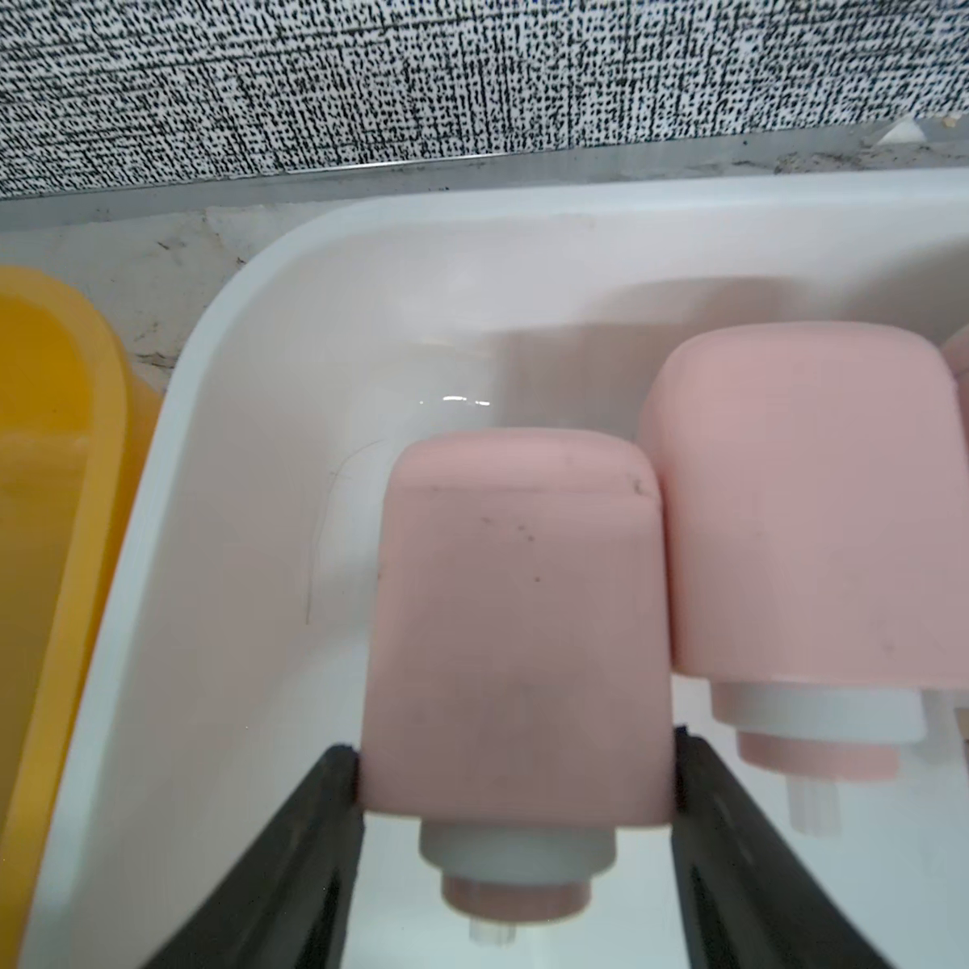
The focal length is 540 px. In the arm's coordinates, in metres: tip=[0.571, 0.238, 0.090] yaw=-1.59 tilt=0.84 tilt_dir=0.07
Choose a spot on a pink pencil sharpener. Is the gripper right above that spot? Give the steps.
Pink pencil sharpener: at (518, 639)
Where the gripper would land: (516, 779)
Error right in the image ≈ 0.002 m
Error up in the image ≈ 0.021 m
Image right, in the arm's axes = (cos(yaw), sin(yaw)) = (cos(-1.59), sin(-1.59)) = (-0.019, -1.000)
Image up, in the arm's axes = (-sin(yaw), cos(yaw)) = (1.000, -0.019)
Move = error right · image right + error up · image up = 0.002 · (-0.019, -1.000) + 0.021 · (1.000, -0.019) = (0.021, -0.002) m
Target = tip + move = (0.571, 0.238) + (0.021, -0.002) = (0.592, 0.236) m
Distance to move = √(0.021² + (-0.002)²) = 0.021 m
Lined up (within 0.02 m)? 0.021 ≥ 0.02, so no
